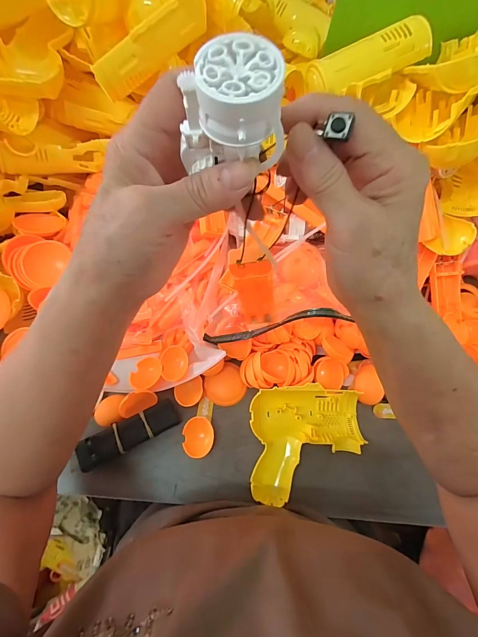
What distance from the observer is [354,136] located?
0.486 ft

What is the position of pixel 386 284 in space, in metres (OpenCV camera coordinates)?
(0.077, -0.018, 0.161)

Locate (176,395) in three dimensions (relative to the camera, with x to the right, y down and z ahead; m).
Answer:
(-0.075, 0.091, 0.367)

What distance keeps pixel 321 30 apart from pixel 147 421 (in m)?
0.524

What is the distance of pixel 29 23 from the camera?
33.5 centimetres

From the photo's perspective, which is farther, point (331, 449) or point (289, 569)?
point (331, 449)

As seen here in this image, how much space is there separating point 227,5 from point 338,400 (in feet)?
1.498

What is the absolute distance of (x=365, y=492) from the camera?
348 mm

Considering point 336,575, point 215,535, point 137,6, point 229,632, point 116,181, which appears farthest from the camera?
point 137,6

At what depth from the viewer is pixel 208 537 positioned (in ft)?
0.752

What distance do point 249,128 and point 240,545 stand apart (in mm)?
256

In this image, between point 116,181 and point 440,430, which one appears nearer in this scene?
point 116,181

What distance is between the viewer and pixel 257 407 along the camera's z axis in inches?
14.81

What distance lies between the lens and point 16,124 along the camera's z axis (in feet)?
1.107

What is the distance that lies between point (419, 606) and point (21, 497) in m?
0.267

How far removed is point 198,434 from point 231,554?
0.152 m

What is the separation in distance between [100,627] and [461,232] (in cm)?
46.9

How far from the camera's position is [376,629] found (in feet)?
0.563

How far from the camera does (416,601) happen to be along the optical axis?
0.189 meters

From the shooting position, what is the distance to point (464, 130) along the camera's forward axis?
336 mm

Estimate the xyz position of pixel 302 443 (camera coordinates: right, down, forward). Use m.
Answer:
(0.071, 0.141, 0.346)

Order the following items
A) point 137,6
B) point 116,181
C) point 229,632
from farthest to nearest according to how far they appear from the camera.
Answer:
point 137,6 → point 229,632 → point 116,181
